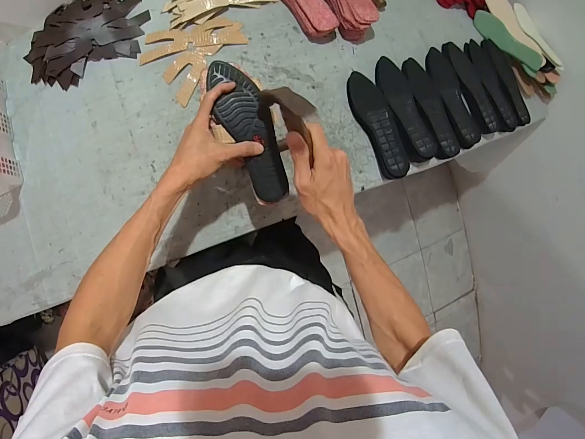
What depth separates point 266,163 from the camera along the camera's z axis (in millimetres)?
517

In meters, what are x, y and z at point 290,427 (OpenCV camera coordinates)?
(0.005, 0.127, 0.182)

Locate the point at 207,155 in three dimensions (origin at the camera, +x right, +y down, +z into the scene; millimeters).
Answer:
(-114, -88, 451)

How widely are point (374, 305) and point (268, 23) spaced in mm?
624

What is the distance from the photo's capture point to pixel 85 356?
26.6 centimetres

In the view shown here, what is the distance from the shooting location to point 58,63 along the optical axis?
1.796 ft

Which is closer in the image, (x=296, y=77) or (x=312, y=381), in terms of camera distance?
(x=312, y=381)

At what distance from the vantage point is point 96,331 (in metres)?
0.318

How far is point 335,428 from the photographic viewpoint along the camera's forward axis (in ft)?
0.599

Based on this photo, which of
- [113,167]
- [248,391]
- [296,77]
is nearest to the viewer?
[248,391]

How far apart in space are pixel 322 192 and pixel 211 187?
0.307 metres

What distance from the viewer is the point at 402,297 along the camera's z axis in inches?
16.82

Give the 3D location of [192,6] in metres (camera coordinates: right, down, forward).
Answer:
(-0.192, -0.472, 0.618)

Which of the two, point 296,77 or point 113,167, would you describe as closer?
point 113,167

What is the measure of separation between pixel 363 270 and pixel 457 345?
0.513 feet

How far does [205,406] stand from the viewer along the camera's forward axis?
196mm

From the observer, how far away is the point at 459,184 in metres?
1.553

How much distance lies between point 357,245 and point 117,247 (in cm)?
29.9

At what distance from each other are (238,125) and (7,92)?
608 millimetres

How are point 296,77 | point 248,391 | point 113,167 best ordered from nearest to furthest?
point 248,391, point 113,167, point 296,77

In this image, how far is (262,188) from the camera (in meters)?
0.526

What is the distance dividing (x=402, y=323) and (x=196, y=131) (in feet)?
1.245
